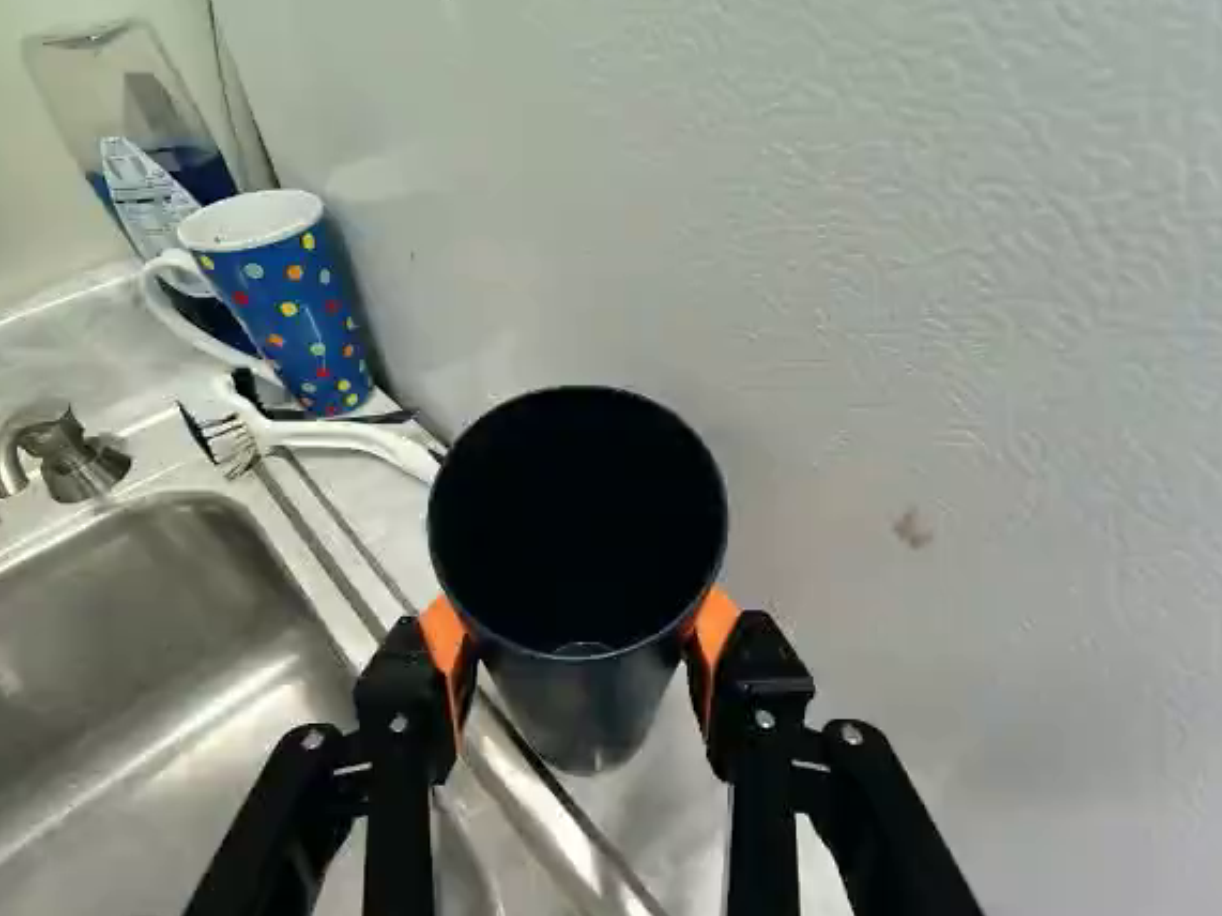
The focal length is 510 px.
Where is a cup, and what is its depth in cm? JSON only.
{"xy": [260, 253], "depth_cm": 30.3}
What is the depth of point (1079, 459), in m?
0.101
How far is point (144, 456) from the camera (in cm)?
38.7
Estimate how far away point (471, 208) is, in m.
0.217
